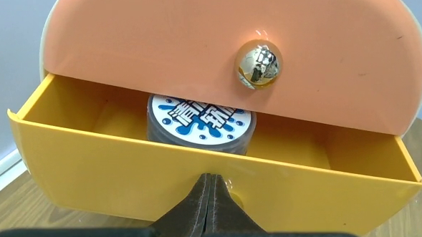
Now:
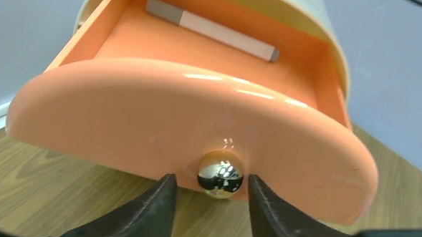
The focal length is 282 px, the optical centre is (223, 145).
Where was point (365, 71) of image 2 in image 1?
hidden
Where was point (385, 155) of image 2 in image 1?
out of view
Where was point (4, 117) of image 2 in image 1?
out of view
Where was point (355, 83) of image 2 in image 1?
hidden
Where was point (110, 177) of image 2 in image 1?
hidden
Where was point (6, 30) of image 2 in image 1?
out of view
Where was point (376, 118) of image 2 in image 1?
hidden
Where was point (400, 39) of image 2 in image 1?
out of view
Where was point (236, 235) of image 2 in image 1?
out of view
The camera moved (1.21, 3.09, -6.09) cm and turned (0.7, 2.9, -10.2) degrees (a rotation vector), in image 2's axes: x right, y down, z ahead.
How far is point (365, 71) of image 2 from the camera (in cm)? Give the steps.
In image 1: hidden, so can't triangulate
Depth ≈ 57.9 cm
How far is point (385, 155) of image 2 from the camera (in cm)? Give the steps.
In image 1: out of view, so can't triangulate
Depth ≈ 57.8 cm
